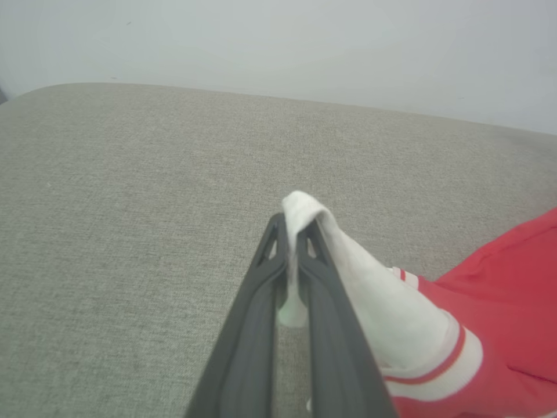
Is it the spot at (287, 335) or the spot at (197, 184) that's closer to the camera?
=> The spot at (287, 335).
